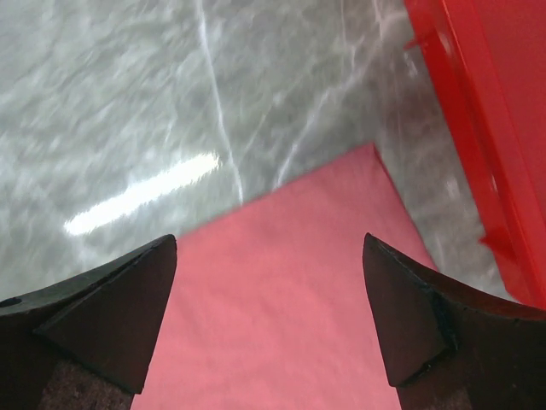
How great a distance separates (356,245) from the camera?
10.03 inches

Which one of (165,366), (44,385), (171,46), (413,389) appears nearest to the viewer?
(44,385)

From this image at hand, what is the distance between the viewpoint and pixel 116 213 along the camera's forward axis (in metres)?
0.250

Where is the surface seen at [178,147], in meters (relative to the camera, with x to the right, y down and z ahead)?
(-0.072, -0.040, 0.240)

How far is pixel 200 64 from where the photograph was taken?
229 millimetres

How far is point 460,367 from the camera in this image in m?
0.068

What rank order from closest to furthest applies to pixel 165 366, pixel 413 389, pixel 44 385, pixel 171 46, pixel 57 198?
1. pixel 44 385
2. pixel 413 389
3. pixel 171 46
4. pixel 57 198
5. pixel 165 366

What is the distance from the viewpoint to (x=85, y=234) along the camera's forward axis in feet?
0.831

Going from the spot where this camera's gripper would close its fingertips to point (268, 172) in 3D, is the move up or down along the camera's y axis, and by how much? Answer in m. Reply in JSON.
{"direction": "up", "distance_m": 0.040}

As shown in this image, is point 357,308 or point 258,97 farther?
point 357,308

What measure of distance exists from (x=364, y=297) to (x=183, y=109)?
196 mm

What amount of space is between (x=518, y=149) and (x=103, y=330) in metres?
0.190

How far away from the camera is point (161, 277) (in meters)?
0.131

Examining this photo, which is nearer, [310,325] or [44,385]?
[44,385]

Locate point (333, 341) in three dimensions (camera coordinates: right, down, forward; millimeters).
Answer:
(43, 112, 271)

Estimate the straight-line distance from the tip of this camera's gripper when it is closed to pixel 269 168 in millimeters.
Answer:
104

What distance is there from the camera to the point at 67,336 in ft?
0.244

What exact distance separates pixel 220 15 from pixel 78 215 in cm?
17.7

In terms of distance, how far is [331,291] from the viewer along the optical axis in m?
0.262

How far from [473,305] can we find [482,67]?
129mm

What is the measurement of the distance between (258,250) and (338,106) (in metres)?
0.120

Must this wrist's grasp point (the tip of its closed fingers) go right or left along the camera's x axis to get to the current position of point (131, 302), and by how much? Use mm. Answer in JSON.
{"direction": "left", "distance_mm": 41}

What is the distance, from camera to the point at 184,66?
0.752 feet

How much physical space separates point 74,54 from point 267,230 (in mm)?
181

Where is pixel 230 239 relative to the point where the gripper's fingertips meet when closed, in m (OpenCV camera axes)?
(-0.032, 0.009, 0.105)

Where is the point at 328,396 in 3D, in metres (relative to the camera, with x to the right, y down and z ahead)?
(0.042, 0.163, 0.281)

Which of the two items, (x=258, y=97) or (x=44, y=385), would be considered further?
(x=258, y=97)
